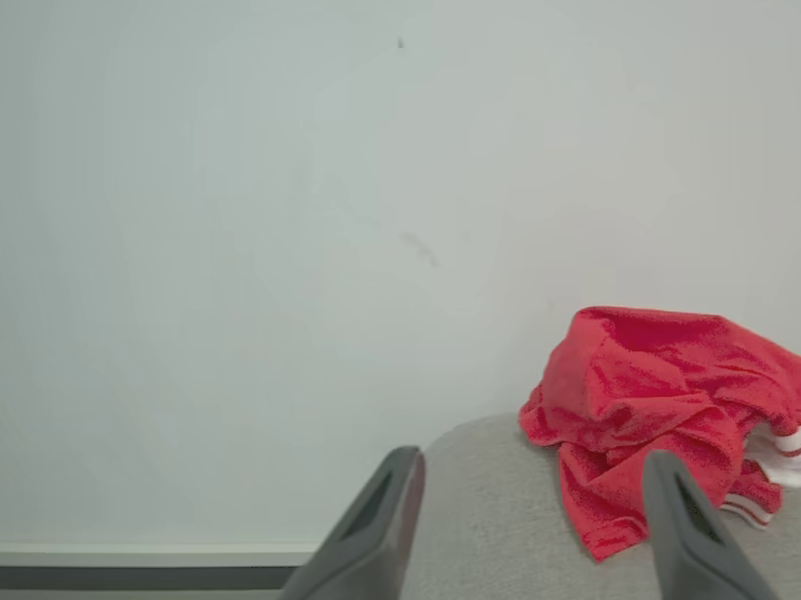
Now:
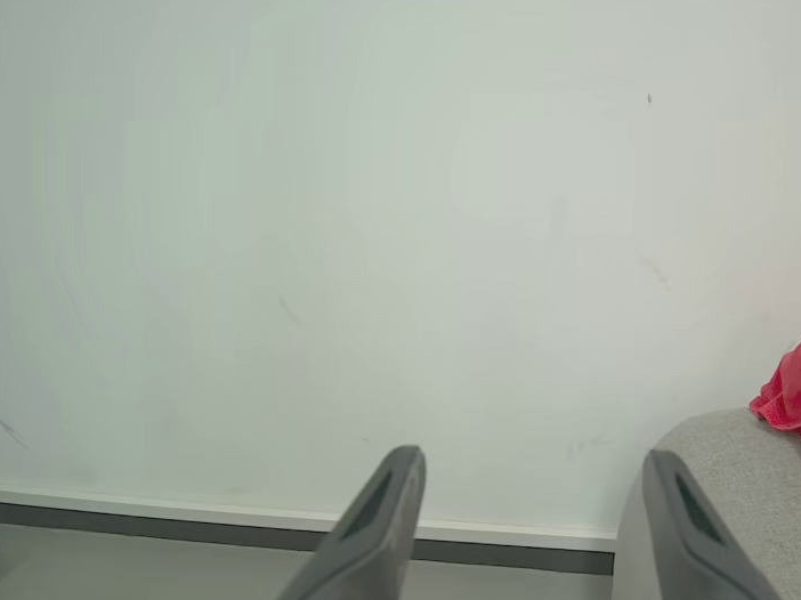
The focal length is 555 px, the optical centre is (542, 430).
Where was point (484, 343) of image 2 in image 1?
[220, 333]
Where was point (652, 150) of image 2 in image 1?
[405, 107]
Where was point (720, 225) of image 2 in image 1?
[492, 203]
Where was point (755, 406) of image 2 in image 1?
[523, 413]
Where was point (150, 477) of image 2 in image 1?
out of view
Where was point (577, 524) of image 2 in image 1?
hidden
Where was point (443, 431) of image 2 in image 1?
[181, 439]
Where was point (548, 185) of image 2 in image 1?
[280, 141]
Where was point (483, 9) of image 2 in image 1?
out of view
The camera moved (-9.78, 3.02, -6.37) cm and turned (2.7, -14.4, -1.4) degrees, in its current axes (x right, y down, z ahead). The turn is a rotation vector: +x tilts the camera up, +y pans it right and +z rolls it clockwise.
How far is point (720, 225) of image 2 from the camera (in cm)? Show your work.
Match in image 1: (492, 203)
Lens distortion: small
Without the rotation = (492, 203) rotated by (-2.7, 14.4, 1.4) degrees = (637, 232)
Disparity in x = 637 - 720 = -83 px
Pixels from centre = 637 - 542 = 95 px
Depth = (focal length * move right - pixels from centre * move ahead) / disparity = (555 * (-9.78) - 95 * (-6.37)) / (-83) = (-5427.9 - (-605.15)) / (-83) = -4822.75 / (-83) = 58.1 cm
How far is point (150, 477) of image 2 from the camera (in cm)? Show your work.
Match in image 1: out of view, so can't triangulate
Depth ≈ 79.5 cm
